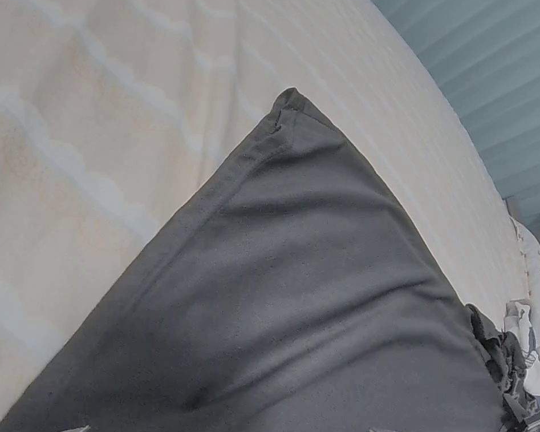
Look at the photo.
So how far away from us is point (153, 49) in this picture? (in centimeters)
Depth: 20.5 cm.

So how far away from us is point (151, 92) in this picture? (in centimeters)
Depth: 18.7 cm.

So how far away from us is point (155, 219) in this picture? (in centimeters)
Depth: 15.3 cm.

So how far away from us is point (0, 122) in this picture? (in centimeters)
Depth: 11.8 cm.

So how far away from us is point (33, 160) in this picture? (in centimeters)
Depth: 12.3 cm.

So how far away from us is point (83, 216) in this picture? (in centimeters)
Depth: 13.0 cm.

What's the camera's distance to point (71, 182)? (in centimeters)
I'd estimate 13.2 cm.

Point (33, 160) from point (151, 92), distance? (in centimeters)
Around 9.1 cm.

